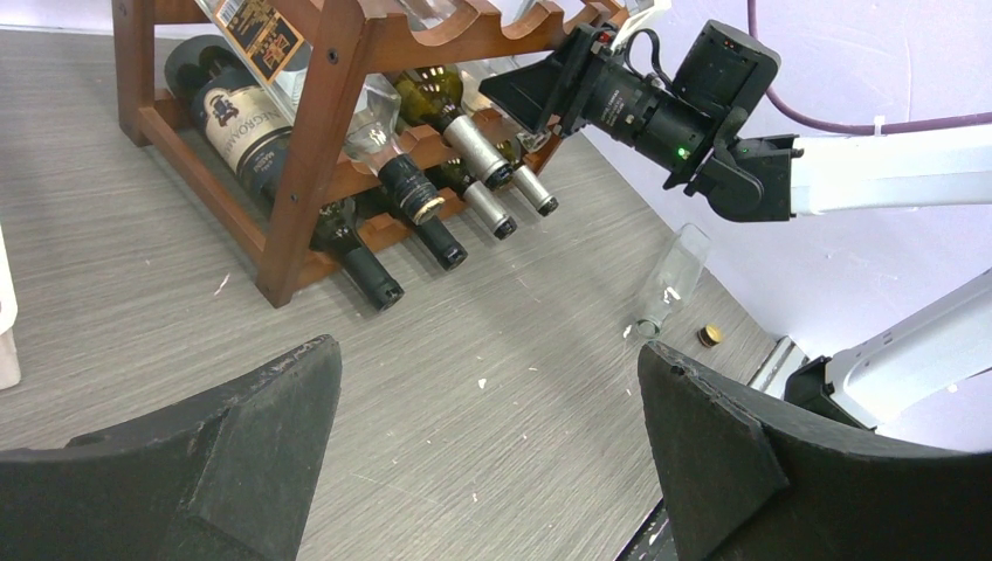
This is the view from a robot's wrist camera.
What lateral offset separates the wine rack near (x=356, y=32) from the gripper's fingertips, in inches? Roughly is fine.
Answer:
3 in to the left
Is the dark labelled bottle near (x=449, y=251) on the left or right of the gripper as seen in the photo?
Answer:
left
How much farther forward along the gripper's axis is the dark labelled bottle near (x=449, y=251) than the fingertips, in inches? Roughly is fine.
Answer:
11 in
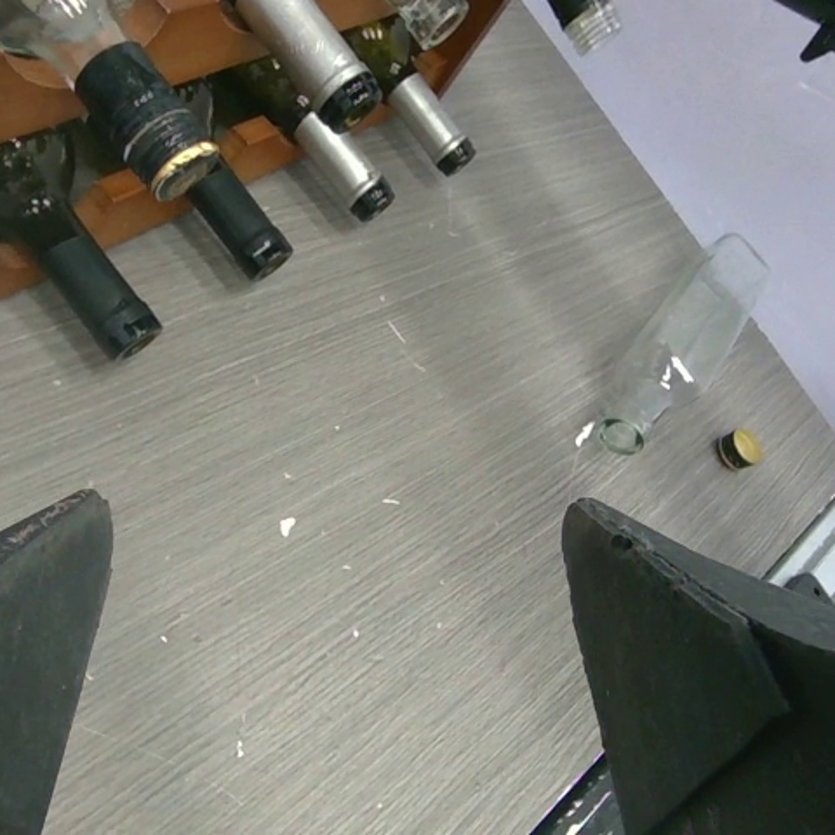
What lateral offset separates the dark labelled bottle near (x=253, y=87) from the gripper's fingertips, in inches? Roughly is fine.
Answer:
2 in to the left
How much farther forward along the gripper's axis is the dark labelled bottle near (x=253, y=87) than the fingertips, in inches? Roughly is fine.
Answer:
14 in
